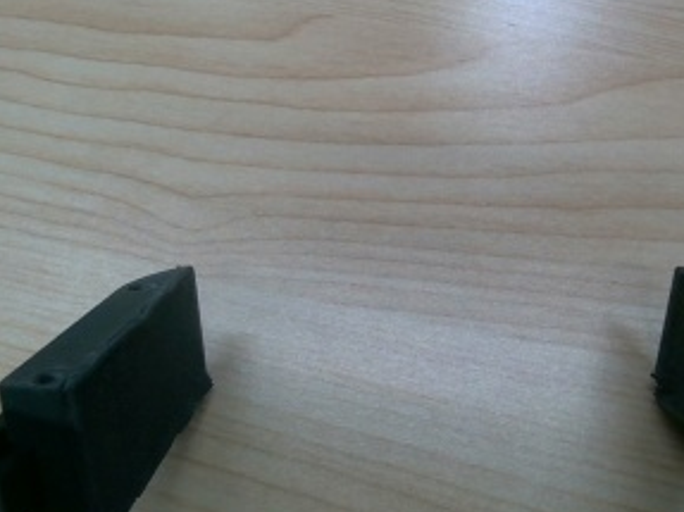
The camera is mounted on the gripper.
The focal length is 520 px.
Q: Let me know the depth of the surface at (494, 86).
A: 13.3 centimetres
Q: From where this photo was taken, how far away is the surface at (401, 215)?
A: 11.6 centimetres
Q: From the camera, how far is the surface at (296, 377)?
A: 10.2 centimetres
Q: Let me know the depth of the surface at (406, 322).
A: 10.5 centimetres
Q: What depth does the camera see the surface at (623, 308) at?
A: 10.2 centimetres
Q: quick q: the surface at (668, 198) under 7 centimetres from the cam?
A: nope
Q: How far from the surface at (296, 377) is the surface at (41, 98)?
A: 10.2 centimetres
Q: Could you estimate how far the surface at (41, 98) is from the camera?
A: 14.1 centimetres
